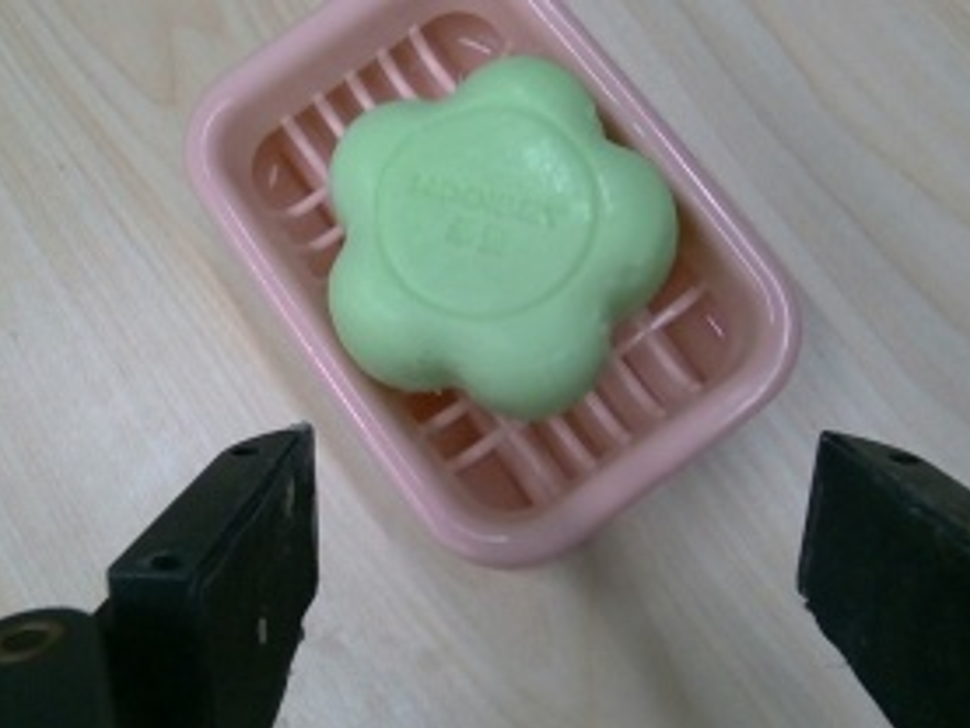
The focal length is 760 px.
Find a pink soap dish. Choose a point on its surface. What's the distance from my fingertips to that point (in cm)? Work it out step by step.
Where the fingertips would meet: at (545, 463), depth ≈ 11.2 cm
Pink soap dish: at (516, 484), depth ≈ 16.2 cm
Forward = object depth - fingertip depth = 16.2 - 11.2 = 5.0 cm
Right of the fingertips ≈ -0.2 cm
Down from the fingertips ≈ 0.7 cm
Distance = √(forward² + right² + down²) = √(5.0² + (-0.2)² + 0.7²) = 5.1 cm
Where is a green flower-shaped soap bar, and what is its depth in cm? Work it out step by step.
Pixel: (509, 218)
Opposite edges: (498, 410), (508, 60)
Size in the image = √((508 - 498)² + (410 - 60)²) = 350 px
True size ≈ 6.3 cm
Depth = focal length · true size / size in the image = 760 · 6.3 / 350 = 13.7 cm
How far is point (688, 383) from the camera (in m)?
0.159
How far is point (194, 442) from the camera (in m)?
0.185
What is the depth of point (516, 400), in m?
0.134
